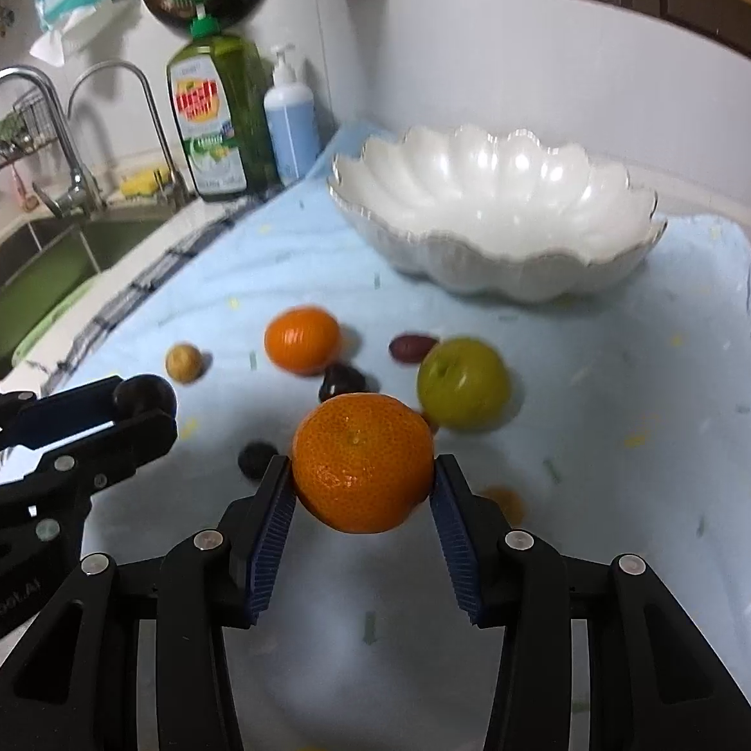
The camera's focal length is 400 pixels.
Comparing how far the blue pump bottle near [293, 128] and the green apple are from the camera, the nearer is the green apple.
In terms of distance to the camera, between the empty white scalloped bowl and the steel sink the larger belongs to the steel sink.
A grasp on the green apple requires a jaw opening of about 47 mm.
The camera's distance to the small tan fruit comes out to 235 mm.
